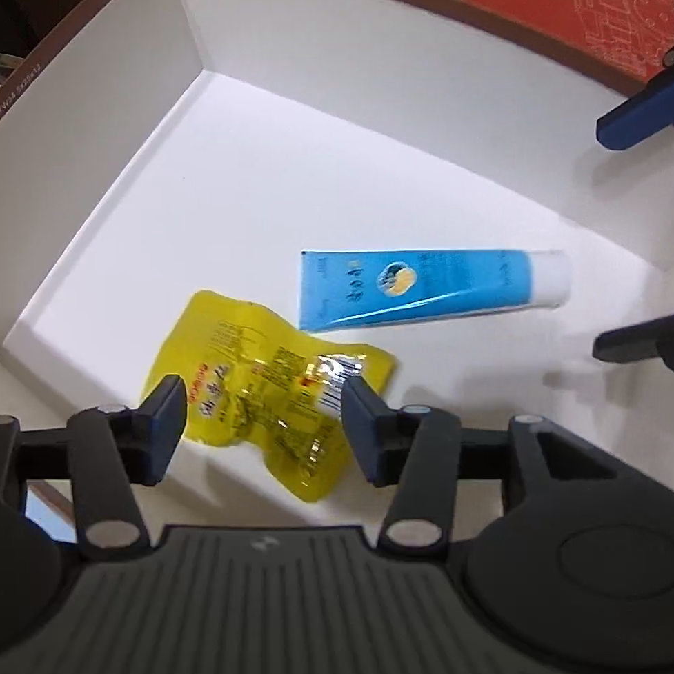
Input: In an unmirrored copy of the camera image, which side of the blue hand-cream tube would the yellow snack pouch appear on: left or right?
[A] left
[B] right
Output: [A]
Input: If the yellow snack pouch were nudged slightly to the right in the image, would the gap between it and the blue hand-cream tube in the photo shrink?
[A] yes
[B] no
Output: [A]
